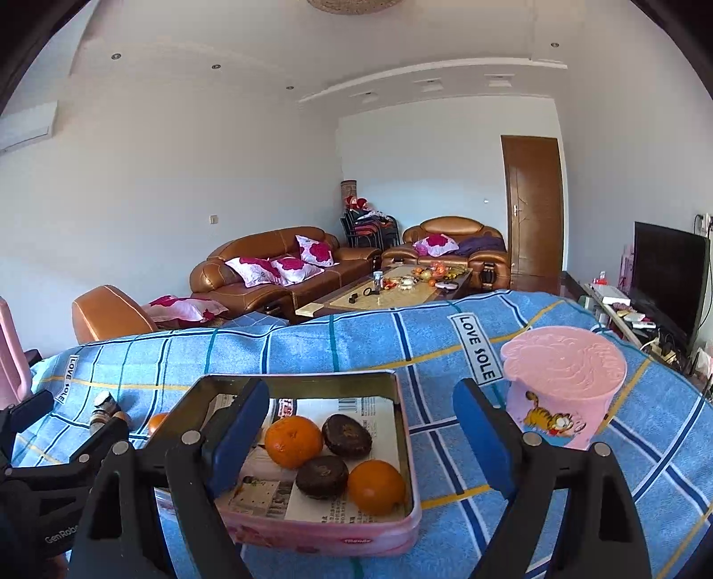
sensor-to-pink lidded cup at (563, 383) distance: 135 mm
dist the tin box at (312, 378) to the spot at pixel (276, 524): 150 mm
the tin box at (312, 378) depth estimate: 246 mm
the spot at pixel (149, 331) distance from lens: 872 mm
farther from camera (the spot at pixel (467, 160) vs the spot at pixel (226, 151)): the spot at pixel (467, 160)
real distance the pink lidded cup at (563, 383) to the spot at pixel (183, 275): 2721 mm
